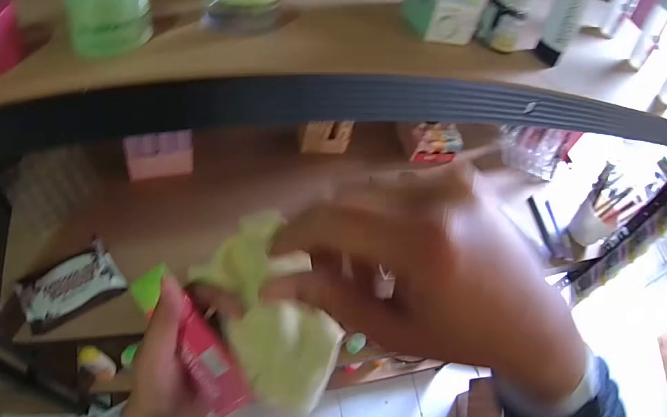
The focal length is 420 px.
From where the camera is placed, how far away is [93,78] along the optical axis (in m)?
0.204

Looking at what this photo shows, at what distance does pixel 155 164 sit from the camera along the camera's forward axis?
0.640 m

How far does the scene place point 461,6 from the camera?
0.923 feet

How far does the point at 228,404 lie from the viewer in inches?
10.44

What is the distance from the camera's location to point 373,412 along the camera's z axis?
1.350m

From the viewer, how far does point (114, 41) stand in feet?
0.685

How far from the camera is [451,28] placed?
294 millimetres

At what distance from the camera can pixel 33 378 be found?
2.385ft

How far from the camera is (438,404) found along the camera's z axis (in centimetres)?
141.8
